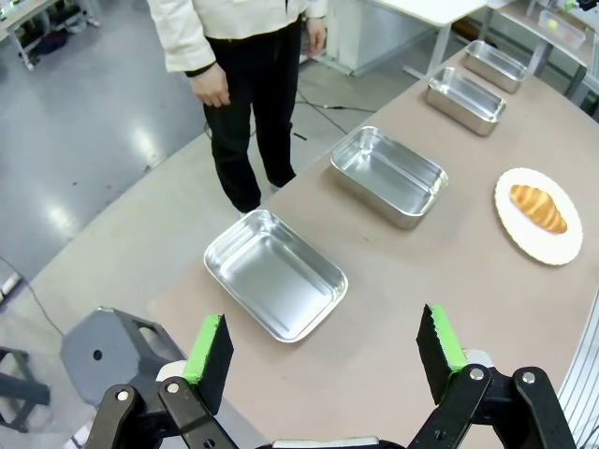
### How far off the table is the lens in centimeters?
about 47.6 centimeters

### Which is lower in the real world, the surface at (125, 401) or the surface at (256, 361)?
the surface at (256, 361)

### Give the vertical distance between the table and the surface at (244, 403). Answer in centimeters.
about 0.0 centimeters

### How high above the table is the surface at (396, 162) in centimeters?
about 2.0 centimeters

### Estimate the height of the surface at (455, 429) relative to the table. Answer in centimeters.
about 39.4 centimeters

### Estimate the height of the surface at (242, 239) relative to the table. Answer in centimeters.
about 2.6 centimeters

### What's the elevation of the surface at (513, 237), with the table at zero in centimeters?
about 1.5 centimeters

